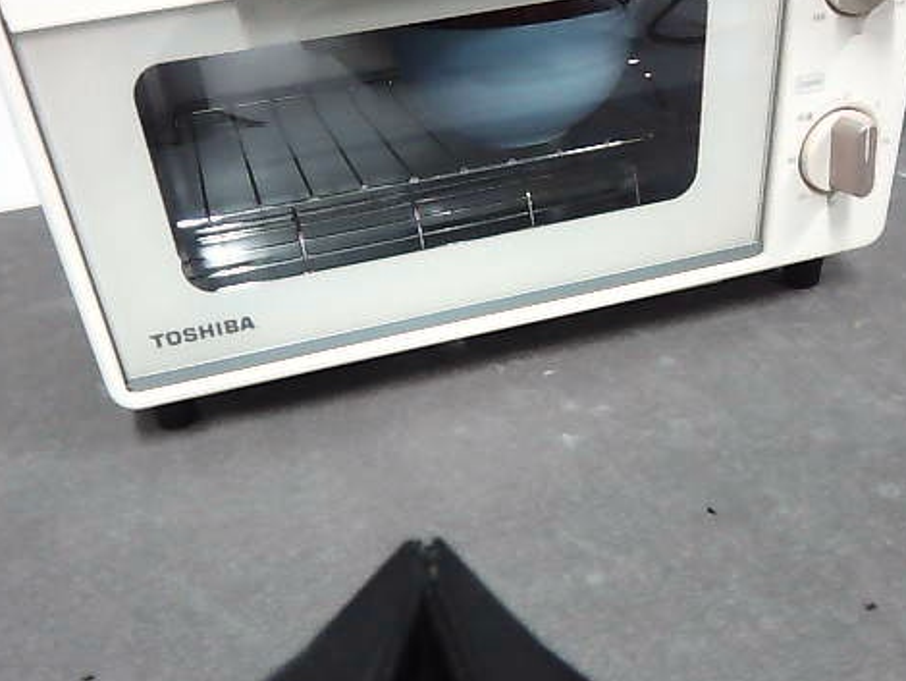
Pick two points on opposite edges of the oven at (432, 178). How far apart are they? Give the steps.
Actual span ≈ 36.8 cm
Endpoints: (35, 178), (891, 178)
Span in pixels = 891 − 35 = 856 px
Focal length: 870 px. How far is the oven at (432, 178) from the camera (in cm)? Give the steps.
Distance = focal length × actual span / span in pixels = 870 × 36.8 / 856 = 37.4 cm
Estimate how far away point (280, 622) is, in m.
0.293
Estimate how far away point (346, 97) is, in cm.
33.3
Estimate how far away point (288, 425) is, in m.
0.396
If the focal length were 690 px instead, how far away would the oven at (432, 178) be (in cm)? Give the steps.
Distance = focal length × actual span / span in pixels = 690 × 36.8 / 856 = 29.7 cm
